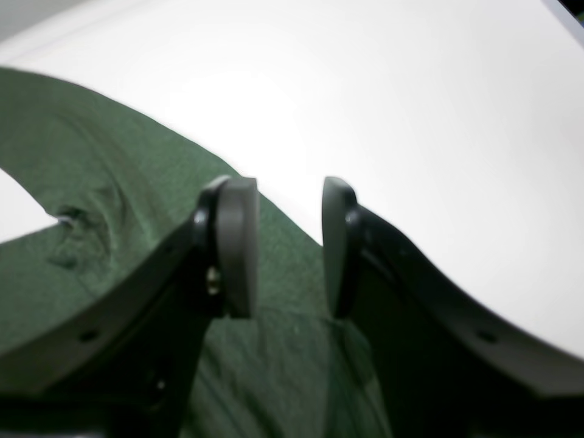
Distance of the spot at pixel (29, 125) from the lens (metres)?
0.412 metres from the camera.
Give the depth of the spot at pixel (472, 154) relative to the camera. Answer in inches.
I'd estimate 10.3 inches.
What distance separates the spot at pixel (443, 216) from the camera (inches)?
I'd say 9.8 inches.
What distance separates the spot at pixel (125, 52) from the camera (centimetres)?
Depth: 42.8 centimetres.
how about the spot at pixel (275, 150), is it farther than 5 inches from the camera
yes
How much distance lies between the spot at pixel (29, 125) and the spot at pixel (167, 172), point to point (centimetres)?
Straight line: 22.2 centimetres.
